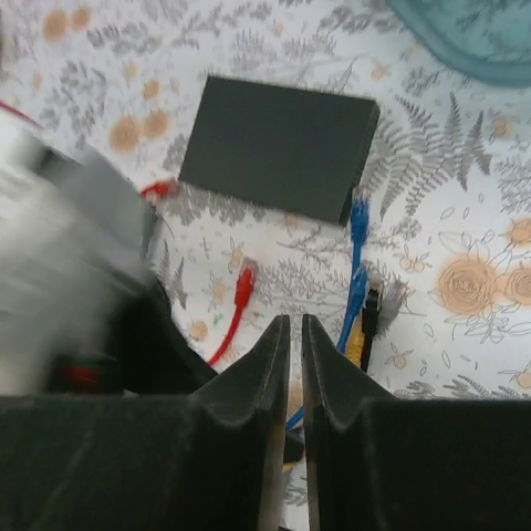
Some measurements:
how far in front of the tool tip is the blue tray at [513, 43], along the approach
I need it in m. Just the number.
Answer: 0.258
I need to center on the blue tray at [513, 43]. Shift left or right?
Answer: right
